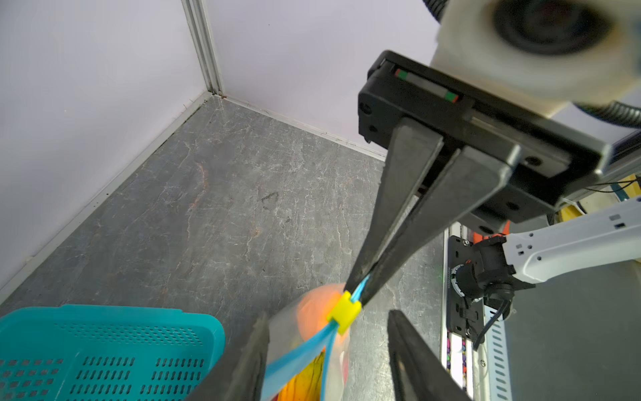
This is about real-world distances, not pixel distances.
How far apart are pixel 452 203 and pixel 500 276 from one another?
37.4cm

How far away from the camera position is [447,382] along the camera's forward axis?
2.37 inches

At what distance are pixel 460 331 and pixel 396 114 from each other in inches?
18.80

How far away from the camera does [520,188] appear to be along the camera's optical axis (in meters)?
0.102

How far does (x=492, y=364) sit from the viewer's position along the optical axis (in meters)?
0.414

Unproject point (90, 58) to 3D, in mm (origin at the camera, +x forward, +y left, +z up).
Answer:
(394, 411, 228)

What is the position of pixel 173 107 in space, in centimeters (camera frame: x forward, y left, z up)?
(59.2, 39.9, 22.2)

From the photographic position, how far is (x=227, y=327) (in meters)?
0.378

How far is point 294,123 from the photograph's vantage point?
0.650 m

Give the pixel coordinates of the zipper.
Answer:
(298,354)

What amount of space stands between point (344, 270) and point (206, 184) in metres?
0.352

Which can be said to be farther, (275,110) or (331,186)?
(275,110)

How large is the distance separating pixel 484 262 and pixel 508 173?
0.384 meters

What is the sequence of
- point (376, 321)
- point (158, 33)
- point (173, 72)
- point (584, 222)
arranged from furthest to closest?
point (173, 72)
point (158, 33)
point (376, 321)
point (584, 222)

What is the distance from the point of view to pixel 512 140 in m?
0.092

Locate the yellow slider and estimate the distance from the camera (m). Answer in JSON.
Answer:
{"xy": [344, 312], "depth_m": 0.093}

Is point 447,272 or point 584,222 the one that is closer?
point 584,222

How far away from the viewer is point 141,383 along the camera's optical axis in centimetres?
32.6

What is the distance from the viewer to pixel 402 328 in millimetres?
81
